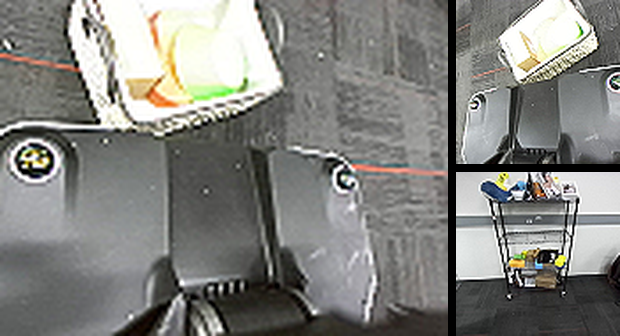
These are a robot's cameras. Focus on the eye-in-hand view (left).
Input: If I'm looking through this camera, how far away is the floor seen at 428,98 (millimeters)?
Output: 1415 millimeters
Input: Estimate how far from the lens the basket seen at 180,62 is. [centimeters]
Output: 71.5 centimeters
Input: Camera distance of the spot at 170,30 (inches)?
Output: 29.3 inches
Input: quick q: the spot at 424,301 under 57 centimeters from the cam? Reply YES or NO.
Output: NO
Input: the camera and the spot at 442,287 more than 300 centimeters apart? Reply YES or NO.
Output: NO
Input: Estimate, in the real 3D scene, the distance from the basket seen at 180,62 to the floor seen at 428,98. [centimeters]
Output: 121.4 centimeters
